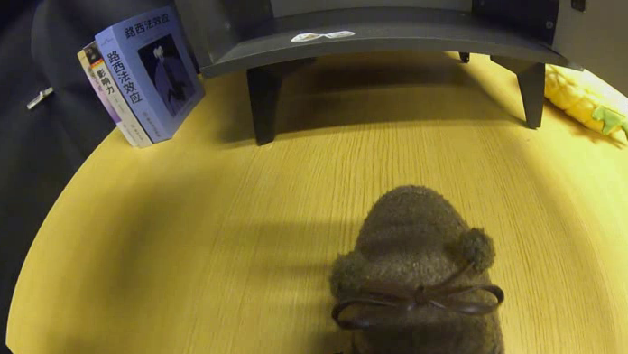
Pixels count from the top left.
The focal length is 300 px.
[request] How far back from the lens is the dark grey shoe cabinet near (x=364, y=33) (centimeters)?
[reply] 23.4 centimeters
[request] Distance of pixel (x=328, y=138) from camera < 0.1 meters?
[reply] no
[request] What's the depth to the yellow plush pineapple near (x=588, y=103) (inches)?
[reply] 9.9 inches
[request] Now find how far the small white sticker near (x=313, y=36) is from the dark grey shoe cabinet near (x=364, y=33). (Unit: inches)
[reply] 1.8 inches
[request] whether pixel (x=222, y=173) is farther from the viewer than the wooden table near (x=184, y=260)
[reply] yes
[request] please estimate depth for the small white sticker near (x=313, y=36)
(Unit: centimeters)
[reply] 24.6 centimeters
